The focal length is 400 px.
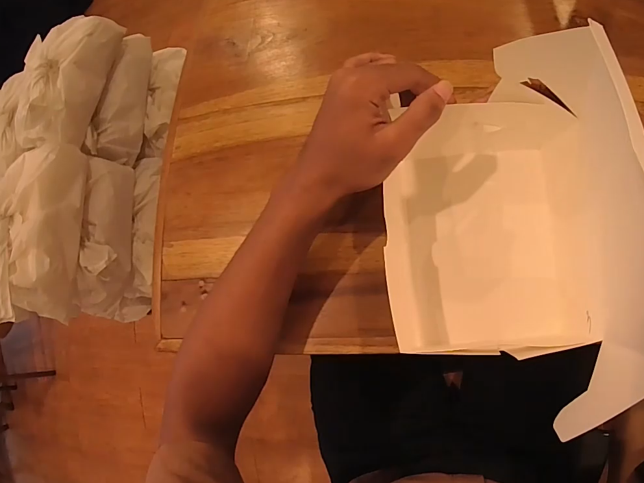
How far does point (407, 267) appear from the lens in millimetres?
324

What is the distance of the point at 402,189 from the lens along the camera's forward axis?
1.116 feet

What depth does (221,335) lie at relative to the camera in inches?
11.64

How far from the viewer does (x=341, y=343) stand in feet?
1.089

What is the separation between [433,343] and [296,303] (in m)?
0.123

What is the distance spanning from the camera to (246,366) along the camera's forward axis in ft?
1.016

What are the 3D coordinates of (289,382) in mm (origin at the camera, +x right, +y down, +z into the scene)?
(-111, 413, 1150)

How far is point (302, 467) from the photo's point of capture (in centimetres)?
109.0

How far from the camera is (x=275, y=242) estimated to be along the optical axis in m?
0.291

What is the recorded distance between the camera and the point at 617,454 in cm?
45.8

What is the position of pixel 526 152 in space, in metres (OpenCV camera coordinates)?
(0.172, -0.082, 0.309)

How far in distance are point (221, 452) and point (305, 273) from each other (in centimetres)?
16.8

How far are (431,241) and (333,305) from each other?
0.098 metres

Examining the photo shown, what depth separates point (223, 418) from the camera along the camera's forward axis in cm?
29.5

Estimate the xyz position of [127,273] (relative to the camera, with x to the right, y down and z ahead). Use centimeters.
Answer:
(-28.9, 3.8, 53.8)
